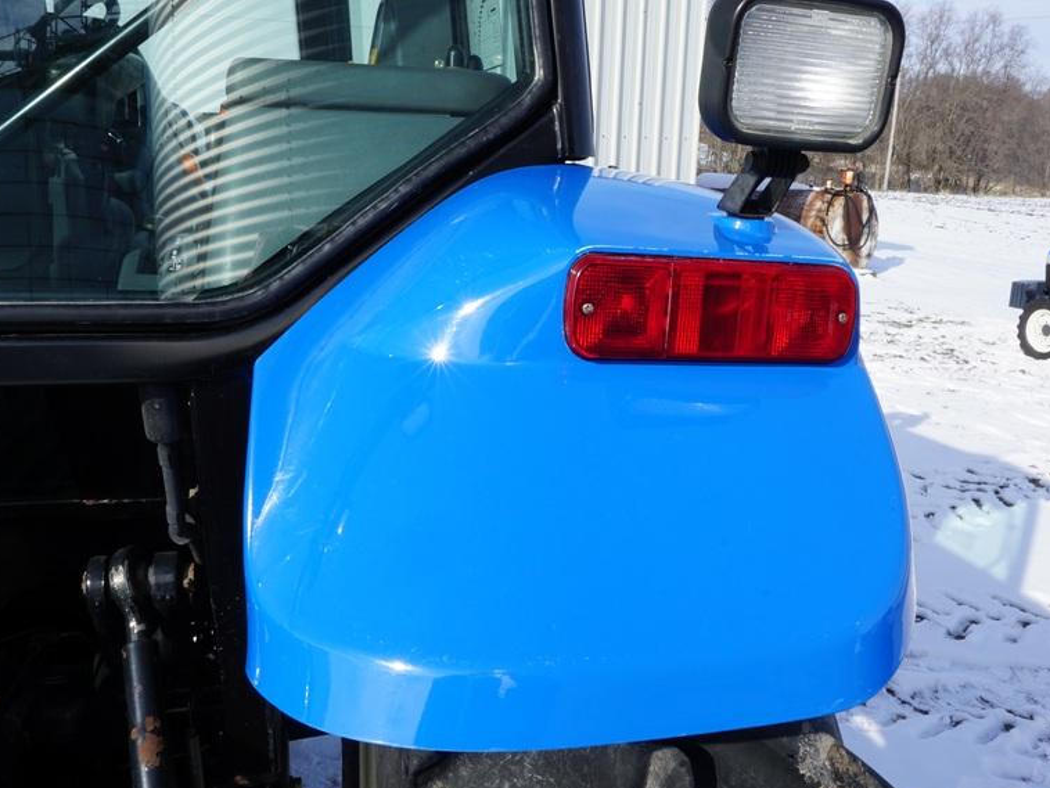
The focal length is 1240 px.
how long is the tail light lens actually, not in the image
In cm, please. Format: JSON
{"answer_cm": 22.2}

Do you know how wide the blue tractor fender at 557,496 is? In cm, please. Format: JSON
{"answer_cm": 48.6}

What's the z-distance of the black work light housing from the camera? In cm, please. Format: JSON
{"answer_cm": 99.7}

